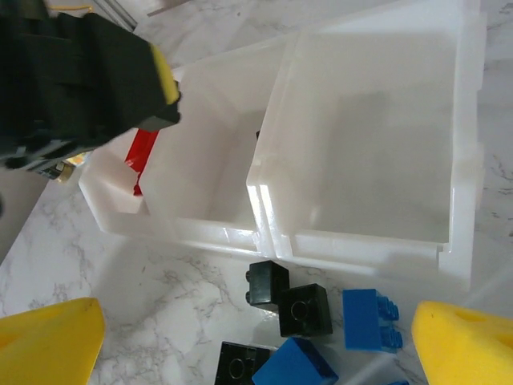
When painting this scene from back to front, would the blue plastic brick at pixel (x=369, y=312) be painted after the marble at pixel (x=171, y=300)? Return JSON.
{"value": "yes"}
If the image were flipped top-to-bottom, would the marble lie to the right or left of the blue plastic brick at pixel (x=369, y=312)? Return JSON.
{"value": "left"}
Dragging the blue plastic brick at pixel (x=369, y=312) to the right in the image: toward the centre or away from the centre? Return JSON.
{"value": "away from the centre"}
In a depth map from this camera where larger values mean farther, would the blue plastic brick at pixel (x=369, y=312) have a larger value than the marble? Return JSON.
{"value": "no"}
